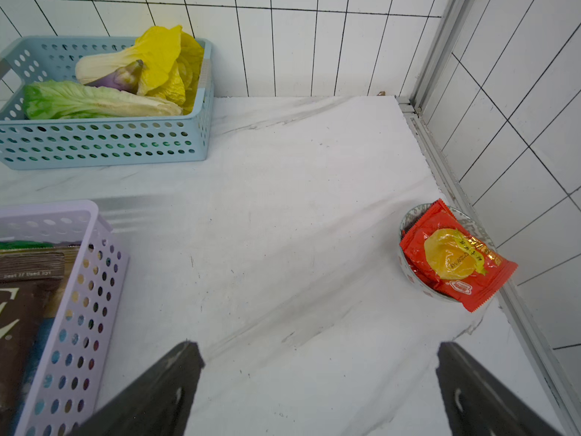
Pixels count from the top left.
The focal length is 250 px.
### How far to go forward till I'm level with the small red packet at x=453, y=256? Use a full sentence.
Along the gripper's pointing direction, the small red packet at x=453, y=256 lies ahead of the fingertips by 17.4 cm.

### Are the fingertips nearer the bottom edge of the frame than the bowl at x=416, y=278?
Yep.

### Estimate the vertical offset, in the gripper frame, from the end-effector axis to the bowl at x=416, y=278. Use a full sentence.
In the tool frame, the vertical correction needed to align with the bowl at x=416, y=278 is 9.3 cm down.

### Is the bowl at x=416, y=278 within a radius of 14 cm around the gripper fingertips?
Nope.

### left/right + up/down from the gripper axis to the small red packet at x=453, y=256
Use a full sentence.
In the gripper frame, pointing the fingers straight at the small red packet at x=453, y=256 calls for a shift of 15.3 cm right and 8.2 cm down.

